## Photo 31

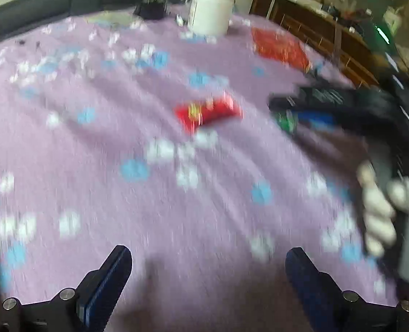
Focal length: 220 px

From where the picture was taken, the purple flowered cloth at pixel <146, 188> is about 17.5 cm away.
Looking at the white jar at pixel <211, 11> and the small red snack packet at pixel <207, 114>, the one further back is the white jar.
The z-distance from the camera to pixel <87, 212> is 15.2 cm.
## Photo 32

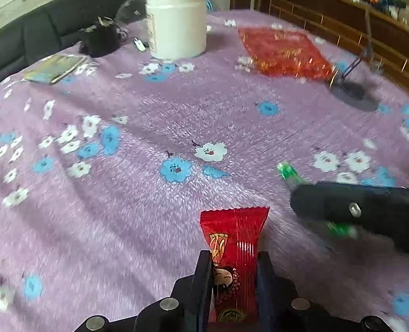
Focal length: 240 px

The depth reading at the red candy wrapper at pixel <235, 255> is 10.7 cm.
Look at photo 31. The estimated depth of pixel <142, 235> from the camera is 15.0 cm.
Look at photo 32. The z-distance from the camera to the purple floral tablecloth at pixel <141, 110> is 24.1 cm.
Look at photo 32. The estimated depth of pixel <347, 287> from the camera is 12.2 cm.
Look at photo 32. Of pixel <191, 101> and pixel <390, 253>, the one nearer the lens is pixel <390, 253>.
